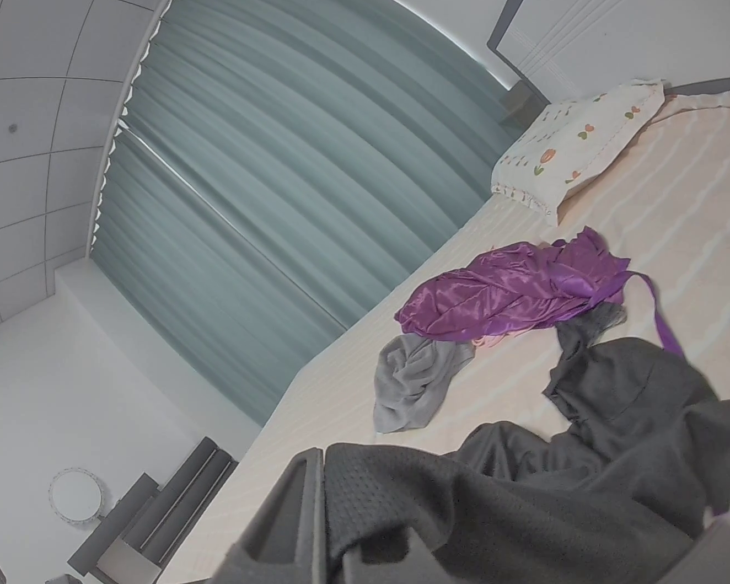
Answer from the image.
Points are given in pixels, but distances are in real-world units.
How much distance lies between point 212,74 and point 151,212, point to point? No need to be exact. 122 centimetres
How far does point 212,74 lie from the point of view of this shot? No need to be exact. 142 centimetres
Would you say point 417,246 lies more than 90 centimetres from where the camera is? Yes
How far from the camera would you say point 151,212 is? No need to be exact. 193 centimetres
